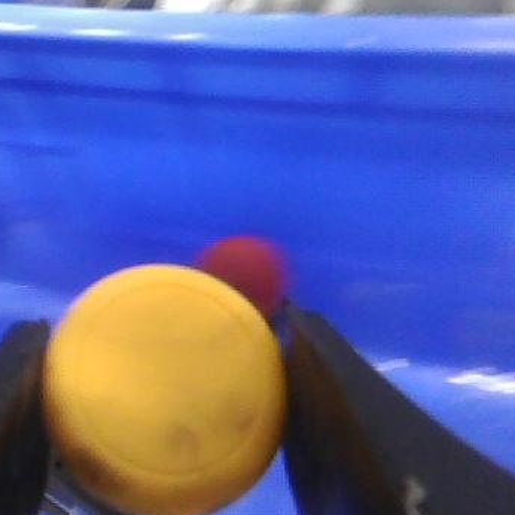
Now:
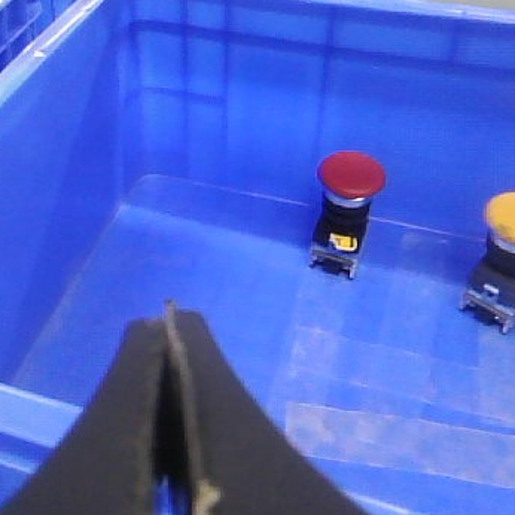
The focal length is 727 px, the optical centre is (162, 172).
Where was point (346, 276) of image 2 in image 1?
hidden
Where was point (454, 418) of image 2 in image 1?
out of view
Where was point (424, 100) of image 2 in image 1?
[339, 148]
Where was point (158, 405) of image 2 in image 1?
on the gripper
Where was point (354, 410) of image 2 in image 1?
out of view
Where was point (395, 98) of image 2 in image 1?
[296, 146]
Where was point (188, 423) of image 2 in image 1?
on the gripper
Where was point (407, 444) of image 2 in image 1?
out of view
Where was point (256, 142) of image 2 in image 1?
[134, 190]
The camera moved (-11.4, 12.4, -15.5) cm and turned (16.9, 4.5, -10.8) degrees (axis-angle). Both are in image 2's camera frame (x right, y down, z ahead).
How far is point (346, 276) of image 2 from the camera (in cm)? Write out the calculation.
In image 1: hidden, so can't triangulate
Depth by eye ~ 45.1 cm
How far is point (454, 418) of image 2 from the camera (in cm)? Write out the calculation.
In image 1: out of view, so can't triangulate
Depth by eye ~ 37.2 cm
